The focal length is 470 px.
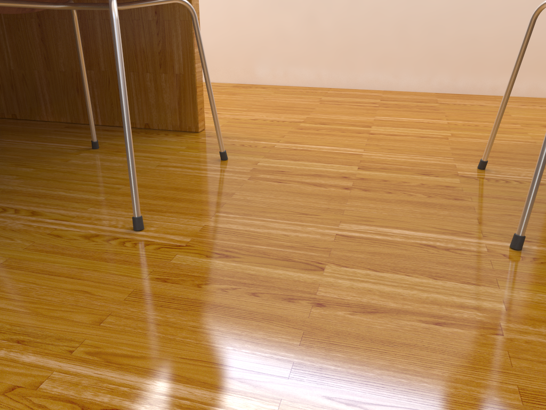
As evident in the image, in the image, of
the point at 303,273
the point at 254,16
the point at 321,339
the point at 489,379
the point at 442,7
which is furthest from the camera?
the point at 254,16

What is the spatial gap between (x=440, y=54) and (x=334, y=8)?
501 millimetres

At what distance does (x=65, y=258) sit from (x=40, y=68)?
100 centimetres

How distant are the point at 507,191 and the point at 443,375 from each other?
2.00ft

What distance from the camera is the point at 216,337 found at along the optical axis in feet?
1.77

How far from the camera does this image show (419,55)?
6.71 ft

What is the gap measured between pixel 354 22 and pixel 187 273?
1722 mm

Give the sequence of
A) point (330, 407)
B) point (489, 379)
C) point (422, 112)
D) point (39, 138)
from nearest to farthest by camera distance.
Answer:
point (330, 407), point (489, 379), point (39, 138), point (422, 112)

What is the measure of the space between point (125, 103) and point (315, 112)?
40.1 inches

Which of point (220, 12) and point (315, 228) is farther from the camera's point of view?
point (220, 12)

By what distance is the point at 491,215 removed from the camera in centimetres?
86

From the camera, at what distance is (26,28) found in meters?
1.42

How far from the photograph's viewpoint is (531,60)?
1.94 metres

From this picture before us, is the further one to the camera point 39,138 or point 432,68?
point 432,68

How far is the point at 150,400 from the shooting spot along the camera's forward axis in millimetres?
453

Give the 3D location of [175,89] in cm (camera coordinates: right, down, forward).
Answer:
(-28, -33, 137)

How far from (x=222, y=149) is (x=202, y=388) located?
2.46 ft

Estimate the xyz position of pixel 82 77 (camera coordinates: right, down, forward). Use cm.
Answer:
(-46, -31, 114)

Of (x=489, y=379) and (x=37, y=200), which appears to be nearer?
(x=489, y=379)

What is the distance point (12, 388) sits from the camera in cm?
47

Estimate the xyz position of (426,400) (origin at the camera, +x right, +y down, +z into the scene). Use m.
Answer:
(0.15, 0.19, 0.45)

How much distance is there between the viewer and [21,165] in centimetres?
111

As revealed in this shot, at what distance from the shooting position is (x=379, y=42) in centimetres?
207
